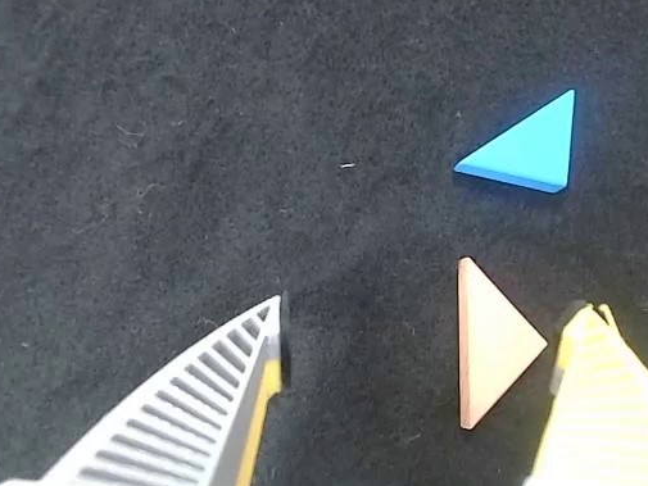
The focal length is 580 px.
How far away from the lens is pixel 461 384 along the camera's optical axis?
169 millimetres

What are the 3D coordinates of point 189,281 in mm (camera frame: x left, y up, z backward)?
(38, -11, -166)

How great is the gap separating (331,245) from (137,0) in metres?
0.096

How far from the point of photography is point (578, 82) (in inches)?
7.65

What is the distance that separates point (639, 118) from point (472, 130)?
5.8 cm

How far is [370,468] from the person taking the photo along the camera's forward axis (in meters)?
0.165

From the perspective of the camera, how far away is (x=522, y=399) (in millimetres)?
174

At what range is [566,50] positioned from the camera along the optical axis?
196 mm

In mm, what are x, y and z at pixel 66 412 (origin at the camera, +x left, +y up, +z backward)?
(69, -45, -157)

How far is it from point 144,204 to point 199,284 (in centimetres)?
2.8

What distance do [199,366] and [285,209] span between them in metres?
0.075

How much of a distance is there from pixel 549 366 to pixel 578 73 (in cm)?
9.7

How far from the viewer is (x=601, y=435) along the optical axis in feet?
0.314

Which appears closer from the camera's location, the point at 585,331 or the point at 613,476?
the point at 613,476

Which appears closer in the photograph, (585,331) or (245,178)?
(585,331)

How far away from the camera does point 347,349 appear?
6.67 inches

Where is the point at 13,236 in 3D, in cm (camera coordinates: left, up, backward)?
(8.6, 0.2, -16.2)

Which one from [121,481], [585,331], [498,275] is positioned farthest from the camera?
[498,275]

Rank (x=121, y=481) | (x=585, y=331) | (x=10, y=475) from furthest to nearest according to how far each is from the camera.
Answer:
(x=10, y=475)
(x=585, y=331)
(x=121, y=481)

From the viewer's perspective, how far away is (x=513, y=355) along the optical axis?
168mm

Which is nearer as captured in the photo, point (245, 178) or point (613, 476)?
point (613, 476)

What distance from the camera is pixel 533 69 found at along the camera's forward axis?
7.60 inches

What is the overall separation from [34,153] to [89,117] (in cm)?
1.8
